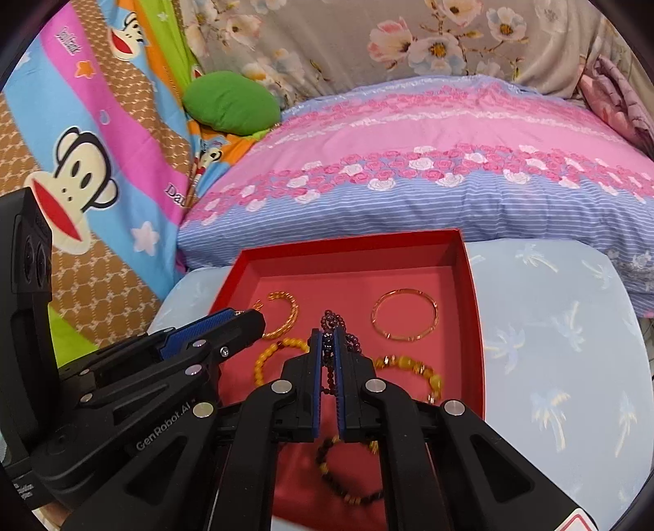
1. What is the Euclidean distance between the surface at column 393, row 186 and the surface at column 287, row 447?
The distance of the surface at column 393, row 186 from the surface at column 287, row 447 is about 12.2 in.
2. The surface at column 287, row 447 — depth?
From where the picture was taken, the surface at column 287, row 447 is about 6.7 in away.
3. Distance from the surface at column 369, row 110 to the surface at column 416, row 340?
The real-world distance between the surface at column 416, row 340 and the surface at column 369, row 110 is approximately 25.1 in.
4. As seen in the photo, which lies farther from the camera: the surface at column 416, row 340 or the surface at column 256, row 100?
For the surface at column 416, row 340 versus the surface at column 256, row 100, the deeper object is the surface at column 256, row 100.
